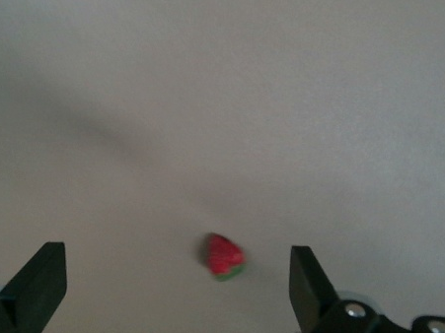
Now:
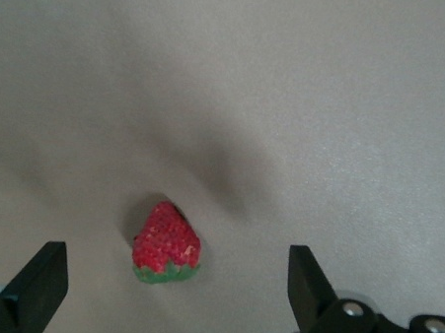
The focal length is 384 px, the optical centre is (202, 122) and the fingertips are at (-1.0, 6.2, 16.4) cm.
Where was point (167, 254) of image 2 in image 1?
[226, 261]
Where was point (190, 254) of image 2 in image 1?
[237, 258]
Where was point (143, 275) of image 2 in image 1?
[219, 277]
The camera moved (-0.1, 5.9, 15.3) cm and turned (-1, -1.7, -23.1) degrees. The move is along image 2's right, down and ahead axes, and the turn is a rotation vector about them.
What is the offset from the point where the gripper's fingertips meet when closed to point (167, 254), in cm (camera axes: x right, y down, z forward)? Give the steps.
In image 1: (226, 261)
Lens distortion: small
Without the rotation = (226, 261) rotated by (1, 1.7, 23.1) degrees = (182, 254)
Disparity in x = 182 - 167 = 15 px
Pixels from centre = 182 - 202 = -20 px
Depth = (focal length · move right - pixels from centre · move ahead) / disparity = (384 · (-0.1) - (-20) · 15.3) / 15 = (-38.4 - (-306)) / 15 = 267.6 / 15 = 17.8 cm
Right of the camera = (x - centre x) · depth / focal length = (167 - 202) · 17.8 / 384 = -1.6 cm
Down from the camera = (y - centre y) · depth / focal length = (254 - 122) · 17.8 / 384 = 6.1 cm
Offset = (right, down, depth) - fingertips = (-1.6, 6.1, 17.8) - (-1.0, 6.2, 16.4) = (-0.6, -0.1, 1.4) cm
If I closed now, would that point be between the fingertips? maybe
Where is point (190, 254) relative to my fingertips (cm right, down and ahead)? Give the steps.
In image 1: (237, 258)
Lens distortion: small
Without the rotation = (237, 258) rotated by (1, 1.7, 23.1) degrees = (193, 256)
Disparity in x = 193 - 190 = 3 px, too small to triangulate
Depth by eye ≈ 17.5 cm
Right of the camera = (x - centre x) · depth / focal length = (190 - 202) · 17.5 / 384 = -0.5 cm
Down from the camera = (y - centre y) · depth / focal length = (254 - 122) · 17.5 / 384 = 6.0 cm
Offset = (right, down, depth) - fingertips = (-0.5, 6.0, 17.5) - (-1.0, 6.2, 16.4) = (0.5, -0.2, 1.1) cm
If I closed now, would that point be between the fingertips? maybe
